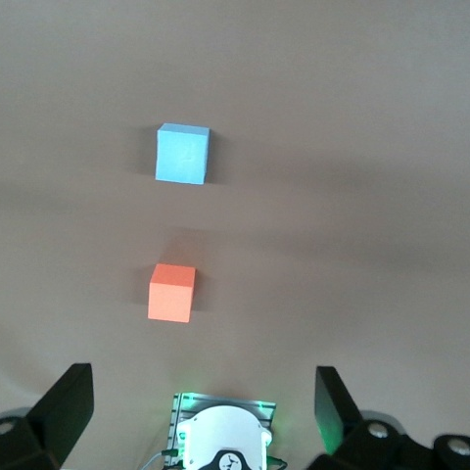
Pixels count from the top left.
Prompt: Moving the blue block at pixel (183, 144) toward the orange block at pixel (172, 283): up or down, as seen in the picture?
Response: down

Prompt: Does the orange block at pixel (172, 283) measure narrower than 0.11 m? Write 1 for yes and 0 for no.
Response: 1

